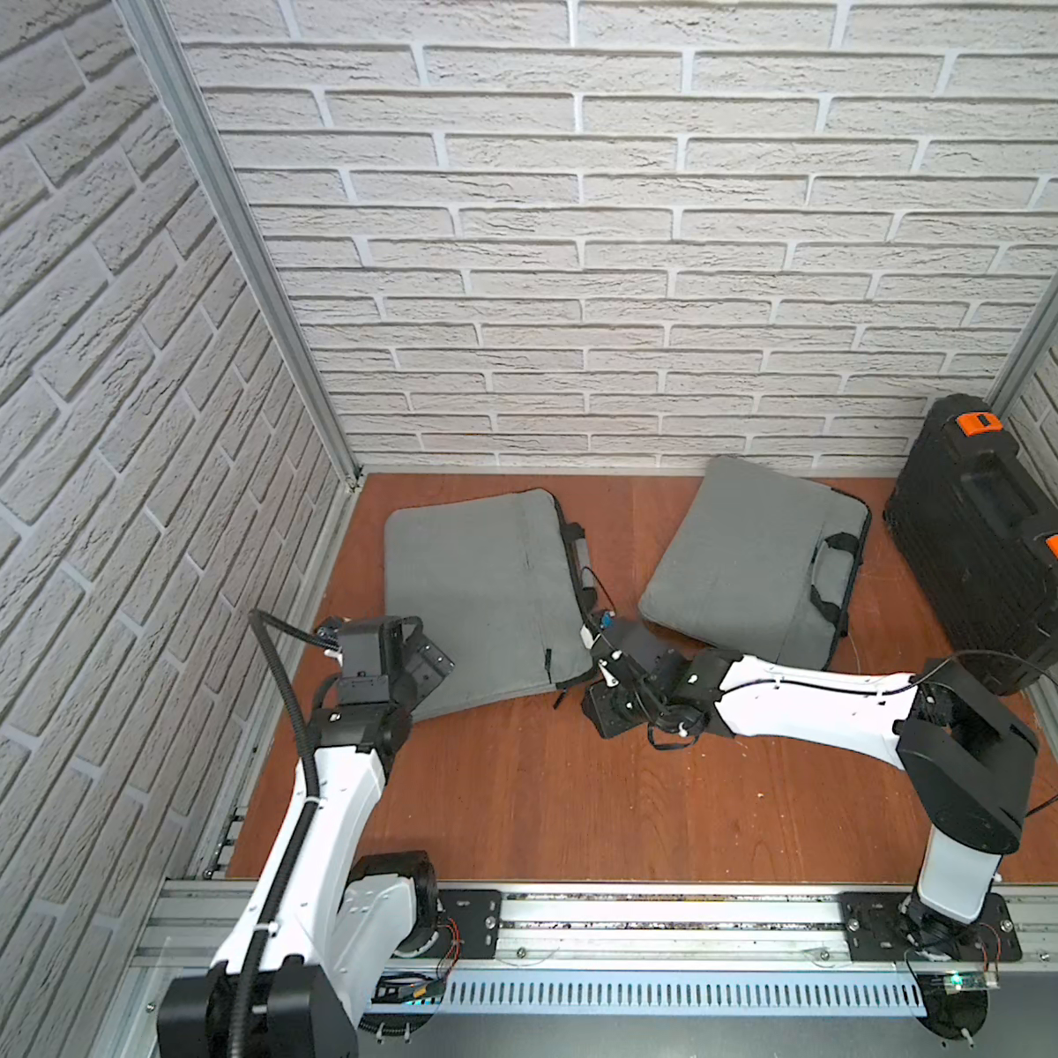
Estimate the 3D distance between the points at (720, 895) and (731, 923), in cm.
3.2
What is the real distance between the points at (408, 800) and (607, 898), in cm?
29.1
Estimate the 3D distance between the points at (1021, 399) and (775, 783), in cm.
77.3
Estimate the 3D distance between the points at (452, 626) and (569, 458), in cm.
42.5
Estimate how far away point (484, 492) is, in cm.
121.1
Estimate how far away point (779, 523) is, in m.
1.104
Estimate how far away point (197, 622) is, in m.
0.826
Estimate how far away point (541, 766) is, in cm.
87.7
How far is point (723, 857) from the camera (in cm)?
81.2
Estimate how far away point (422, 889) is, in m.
0.672
